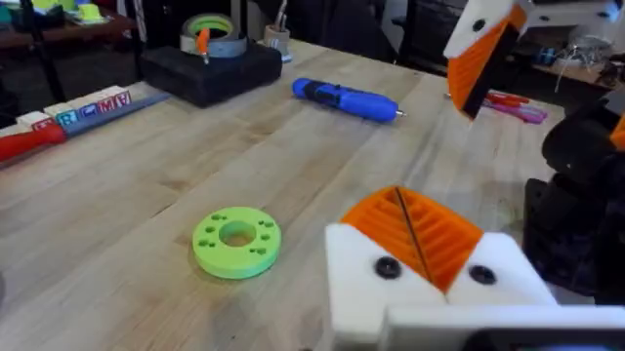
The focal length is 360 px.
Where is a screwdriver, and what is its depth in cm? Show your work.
Location: (369, 105)
Endpoints: (292, 84), (404, 115)
Size in pixels = sqrt((404 - 292)**2 + (115 - 84)**2) = 116 px
Physical size ~ 22.3 cm
Depth = focal length * physical size / size in pixels = 360 * 22.3 / 116 = 69.2 cm
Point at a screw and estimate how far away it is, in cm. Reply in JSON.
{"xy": [387, 264], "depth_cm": 11.2}
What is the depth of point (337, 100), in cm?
65.5
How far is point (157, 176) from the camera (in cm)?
46.2
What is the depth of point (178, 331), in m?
0.297
